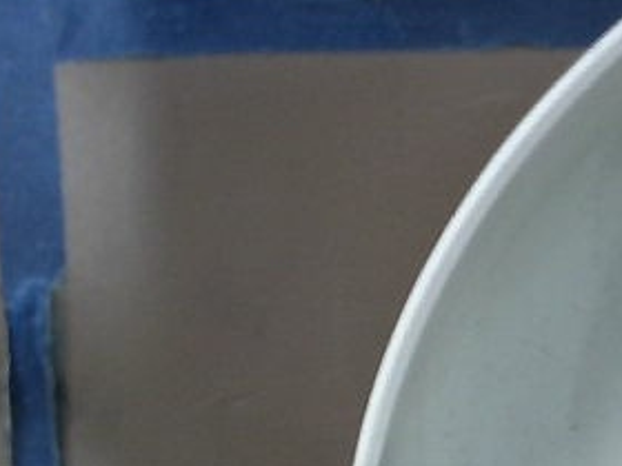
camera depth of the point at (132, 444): 165 mm
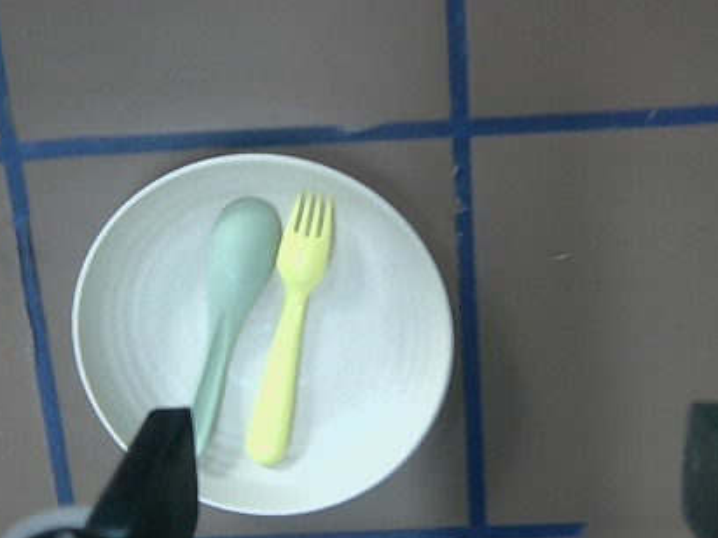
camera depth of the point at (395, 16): 409 mm
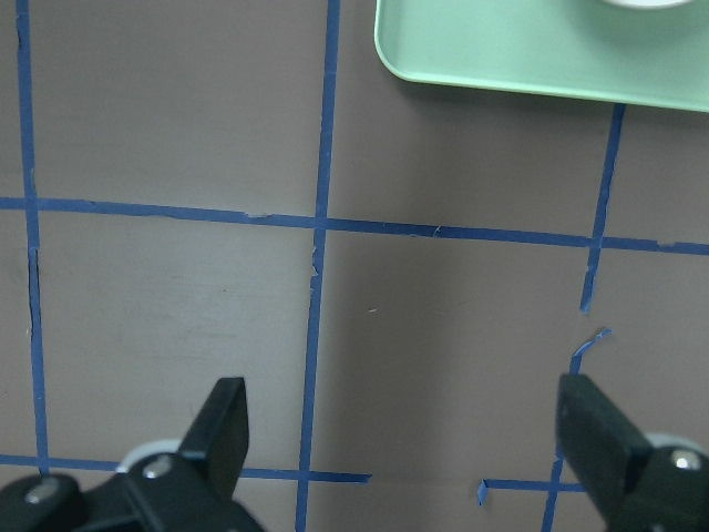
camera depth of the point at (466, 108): 419 mm
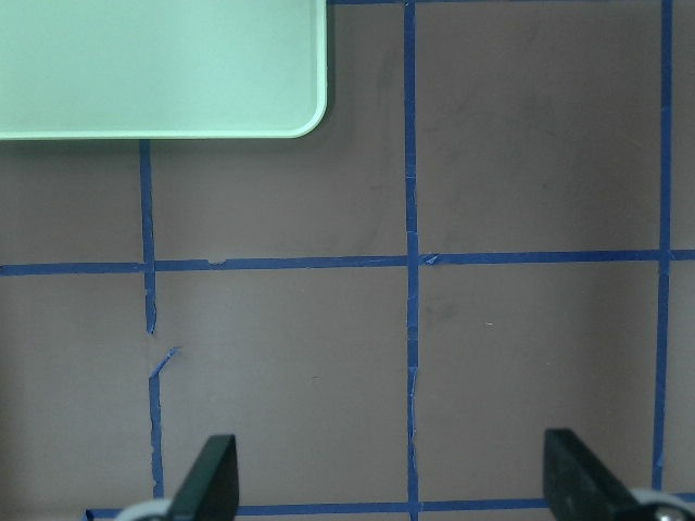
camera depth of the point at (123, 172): 456 mm
